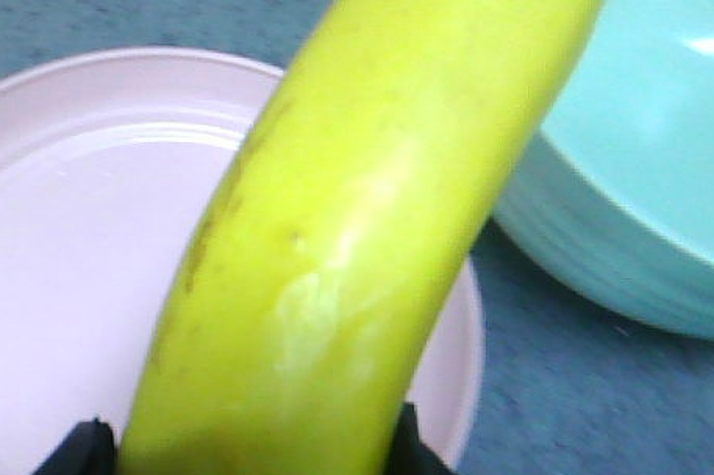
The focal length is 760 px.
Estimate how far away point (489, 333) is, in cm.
26.2
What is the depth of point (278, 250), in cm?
9.7
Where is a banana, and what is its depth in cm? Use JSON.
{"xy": [353, 200], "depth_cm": 9.8}
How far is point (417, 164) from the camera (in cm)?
9.9
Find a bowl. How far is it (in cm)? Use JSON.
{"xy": [649, 172], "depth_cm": 28.5}
